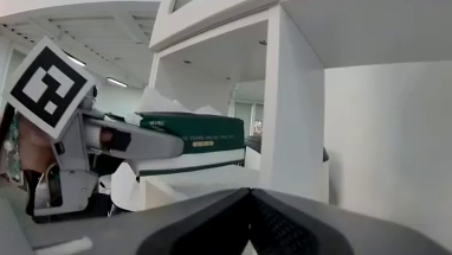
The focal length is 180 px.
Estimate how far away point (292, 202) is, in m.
0.089
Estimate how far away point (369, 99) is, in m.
0.854
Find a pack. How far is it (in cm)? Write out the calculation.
Position in the image: (187, 133)
Edges: (187, 113), (187, 171)
Apparent size = 171 - 113 = 58 px
True size ~ 7.2 cm
Depth = focal length * true size / apparent size = 180 * 7.2 / 58 = 22.3 cm
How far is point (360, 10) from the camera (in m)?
0.177
